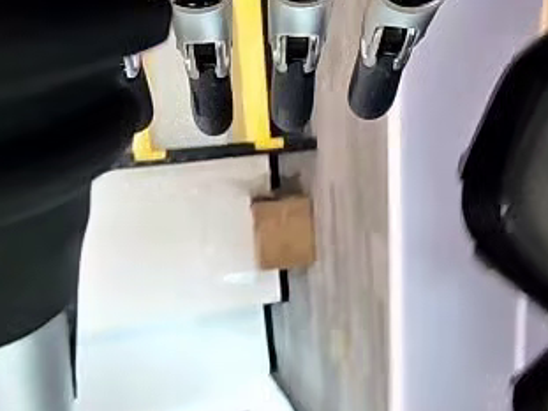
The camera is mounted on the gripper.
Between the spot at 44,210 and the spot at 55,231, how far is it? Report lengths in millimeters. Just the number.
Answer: 4
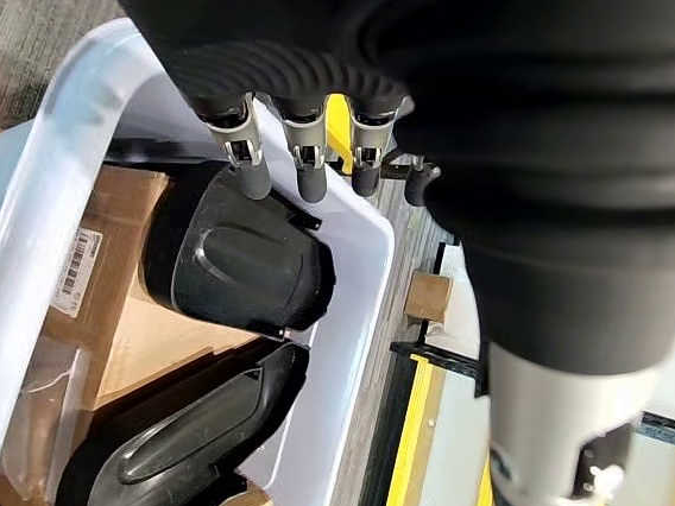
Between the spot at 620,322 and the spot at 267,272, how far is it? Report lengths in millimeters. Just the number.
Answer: 350
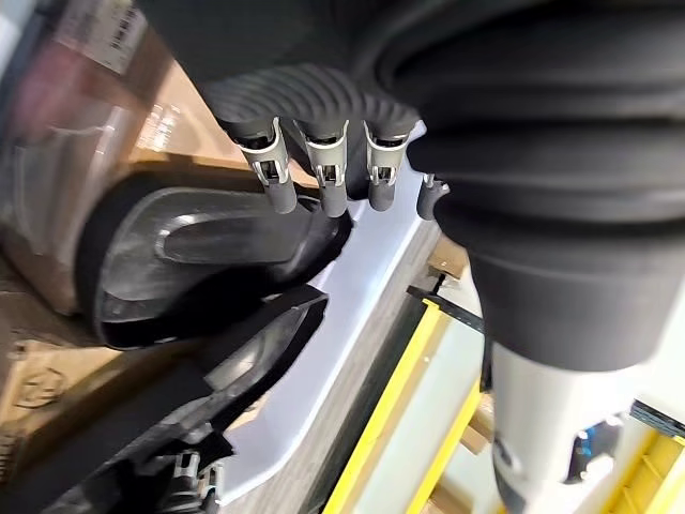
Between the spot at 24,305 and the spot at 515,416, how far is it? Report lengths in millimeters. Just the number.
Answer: 310
